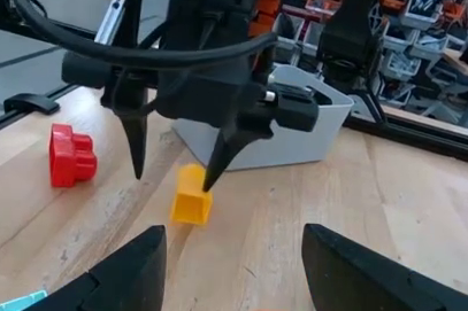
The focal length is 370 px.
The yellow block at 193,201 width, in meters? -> roughly 0.032 meters
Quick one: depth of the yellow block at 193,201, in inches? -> About 12.4 inches from the camera.
